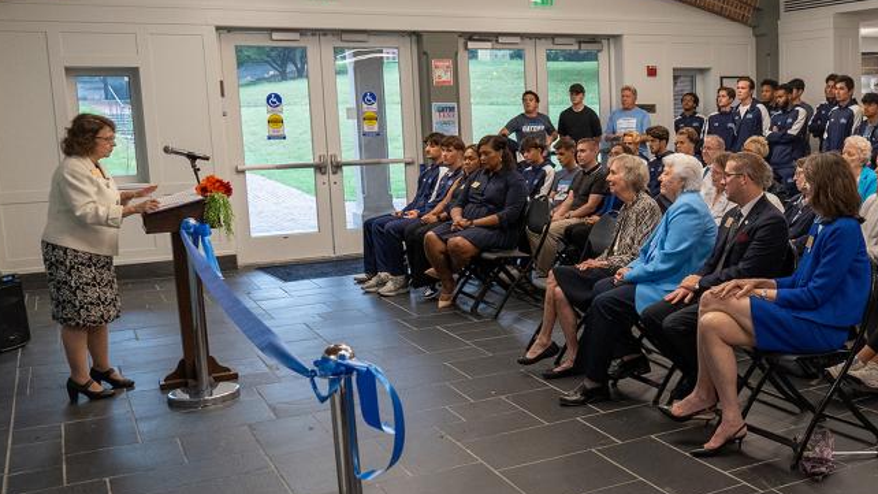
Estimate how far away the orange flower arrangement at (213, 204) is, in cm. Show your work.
Endpoints: (213, 174), (216, 229)
Physical size ≈ 29.2 cm
Size in pixels = √((216 − 213)² + (229 − 174)²) = 55 px
Focal length ≈ 940 px
Distance from the camera = focal length × physical size / size in pixels = 940 × 29.2 / 55 = 499.1 cm
